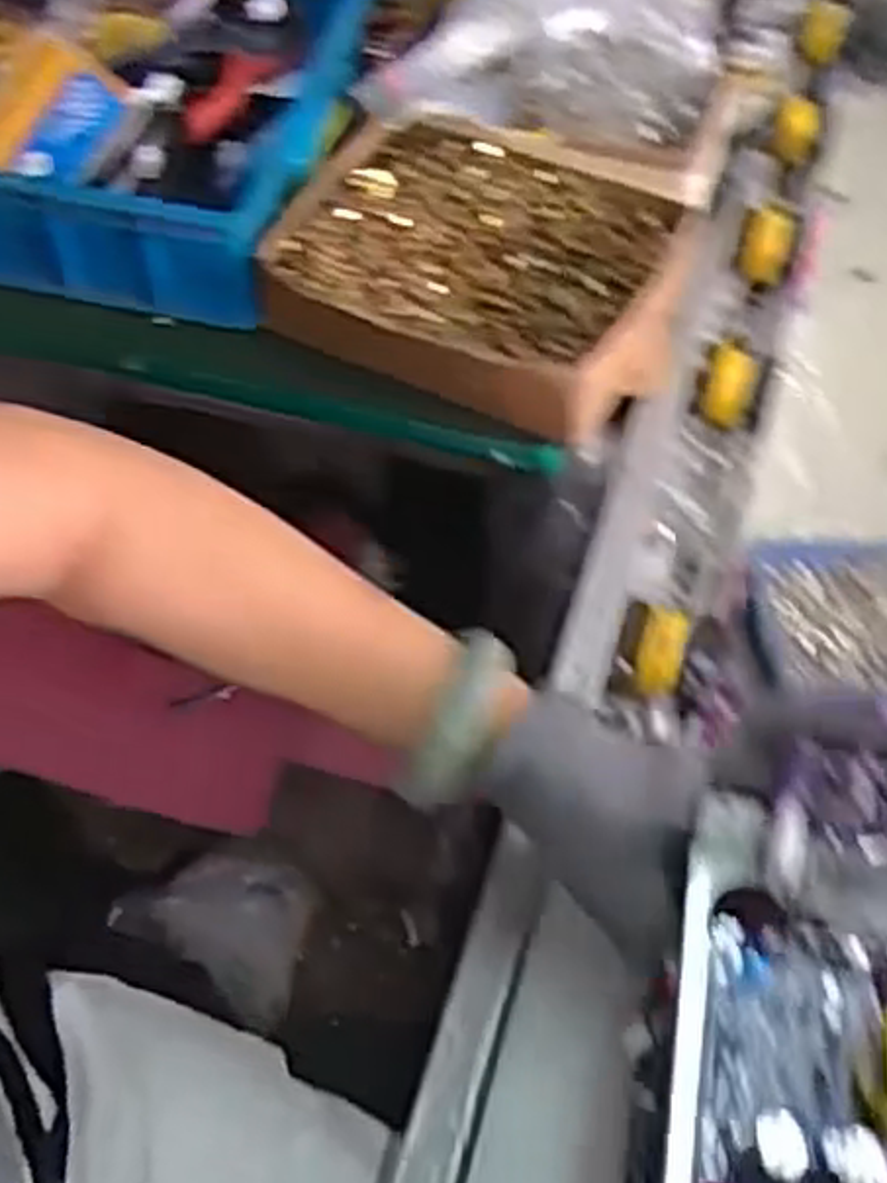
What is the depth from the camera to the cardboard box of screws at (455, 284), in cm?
77.1
